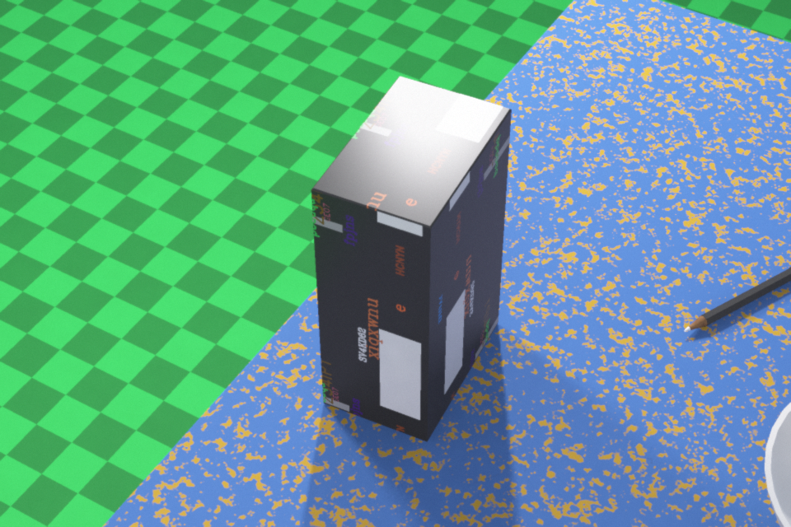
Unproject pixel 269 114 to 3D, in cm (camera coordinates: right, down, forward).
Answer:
(-16.3, -19.4, 199.6)

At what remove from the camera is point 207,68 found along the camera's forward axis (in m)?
2.06

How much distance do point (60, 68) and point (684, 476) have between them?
144.5cm

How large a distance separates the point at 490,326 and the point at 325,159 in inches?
42.63

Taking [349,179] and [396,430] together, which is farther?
[396,430]

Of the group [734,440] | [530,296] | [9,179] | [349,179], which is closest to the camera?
[349,179]

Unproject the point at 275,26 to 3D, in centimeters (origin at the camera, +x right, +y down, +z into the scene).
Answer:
(-16.6, -32.9, 213.2)

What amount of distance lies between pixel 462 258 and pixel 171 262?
1067 mm

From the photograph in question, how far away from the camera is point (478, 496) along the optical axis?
31.42 inches

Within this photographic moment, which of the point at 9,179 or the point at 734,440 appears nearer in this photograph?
the point at 734,440

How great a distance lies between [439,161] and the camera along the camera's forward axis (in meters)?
0.74

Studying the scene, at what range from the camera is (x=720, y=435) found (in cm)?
82.6

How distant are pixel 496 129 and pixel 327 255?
104 millimetres

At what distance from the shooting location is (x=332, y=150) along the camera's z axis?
1.94m

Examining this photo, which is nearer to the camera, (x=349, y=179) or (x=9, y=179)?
(x=349, y=179)

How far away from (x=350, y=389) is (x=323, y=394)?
0.069 feet

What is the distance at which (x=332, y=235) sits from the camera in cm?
74.6

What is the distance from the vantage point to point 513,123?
3.324 ft

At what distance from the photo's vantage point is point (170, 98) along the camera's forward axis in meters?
2.02

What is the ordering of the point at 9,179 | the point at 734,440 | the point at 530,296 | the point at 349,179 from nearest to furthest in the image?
the point at 349,179 → the point at 734,440 → the point at 530,296 → the point at 9,179

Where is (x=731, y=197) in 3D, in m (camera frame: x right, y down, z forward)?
(0.210, -0.041, 0.961)

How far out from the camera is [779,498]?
2.485ft
